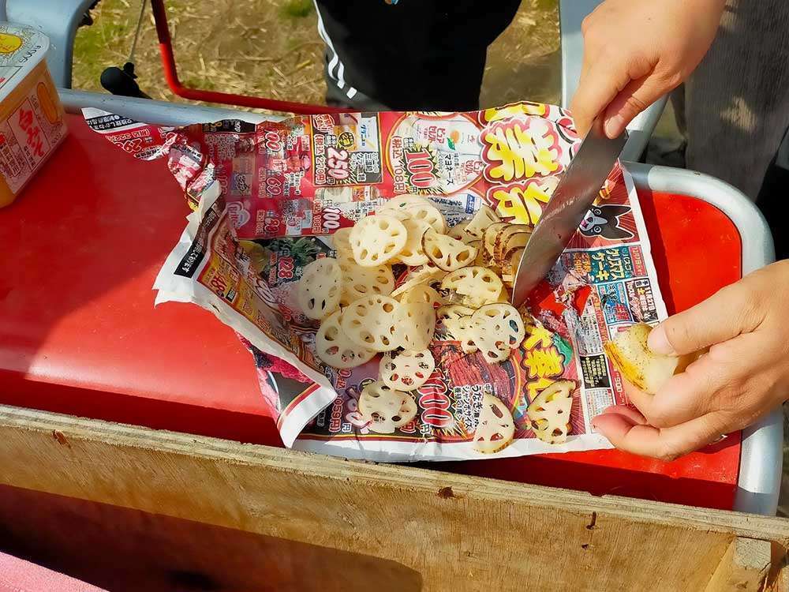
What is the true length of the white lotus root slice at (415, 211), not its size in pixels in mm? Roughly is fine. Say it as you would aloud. Fifty millimetres
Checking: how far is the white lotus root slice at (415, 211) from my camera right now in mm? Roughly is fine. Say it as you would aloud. Eight hundred eighty-six millimetres
